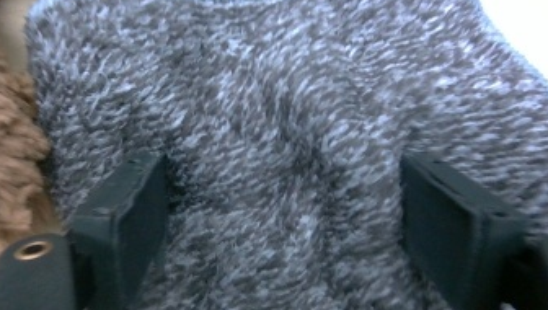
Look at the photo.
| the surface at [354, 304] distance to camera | 87mm |
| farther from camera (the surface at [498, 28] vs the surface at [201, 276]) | The surface at [498, 28] |
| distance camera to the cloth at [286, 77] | 107mm |
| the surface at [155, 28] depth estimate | 101mm |
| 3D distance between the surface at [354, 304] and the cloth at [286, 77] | 64mm |
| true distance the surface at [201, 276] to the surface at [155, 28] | 71mm |
